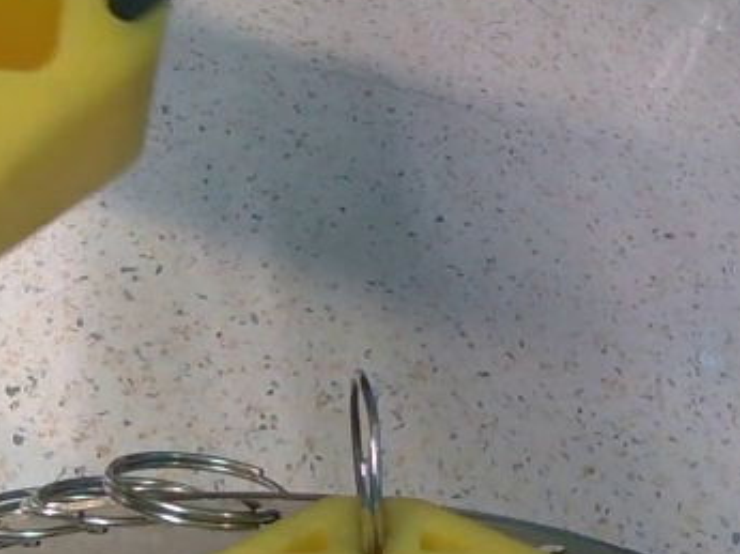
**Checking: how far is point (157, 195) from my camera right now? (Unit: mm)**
316 millimetres, roughly.

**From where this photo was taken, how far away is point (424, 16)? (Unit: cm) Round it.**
Somewhere near 43 centimetres.

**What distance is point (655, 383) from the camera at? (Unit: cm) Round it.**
31 centimetres or so.

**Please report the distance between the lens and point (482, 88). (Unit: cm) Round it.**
I'd say 41 centimetres.

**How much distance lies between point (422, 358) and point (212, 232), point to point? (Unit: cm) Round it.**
About 9 centimetres.

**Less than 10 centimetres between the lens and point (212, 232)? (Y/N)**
N

